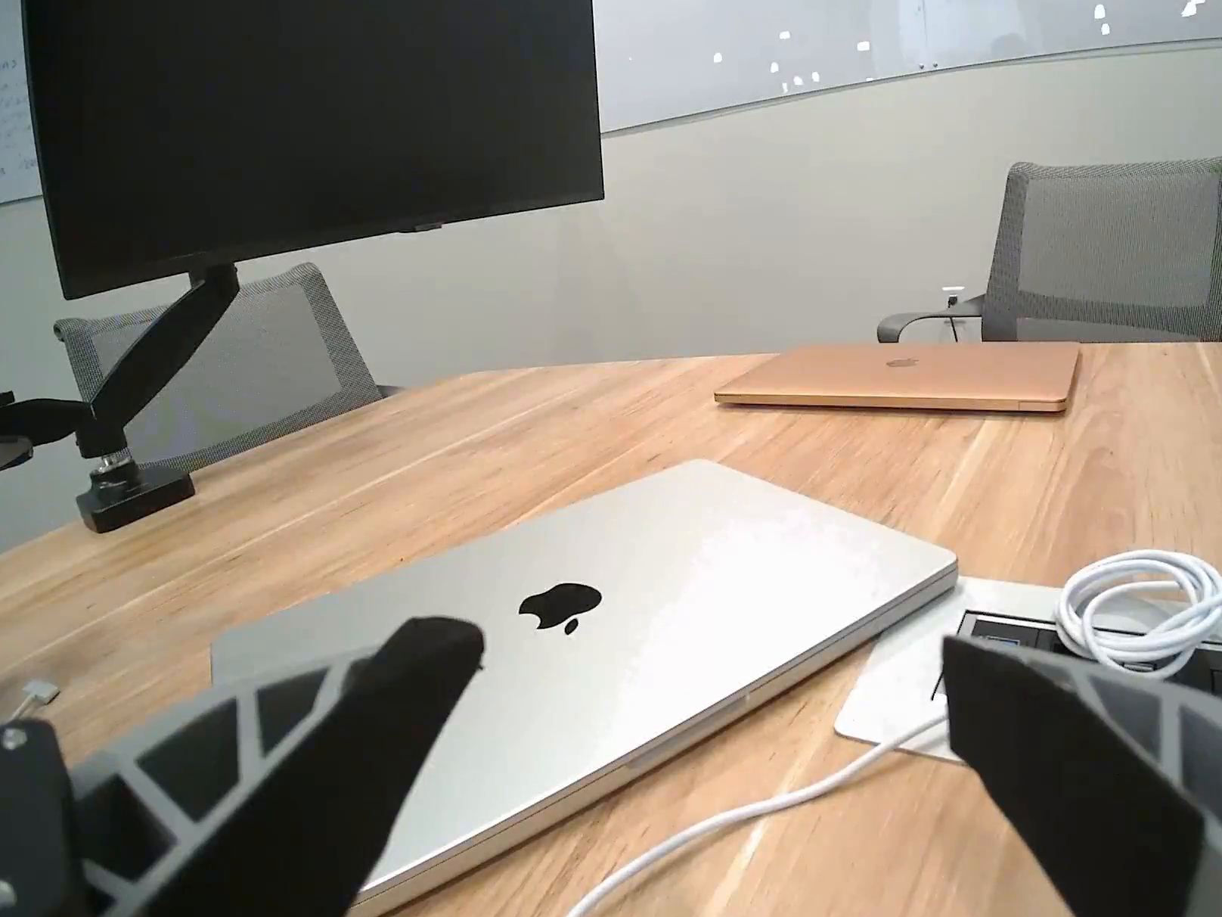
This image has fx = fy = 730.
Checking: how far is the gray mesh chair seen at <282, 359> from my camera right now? 117.3 centimetres
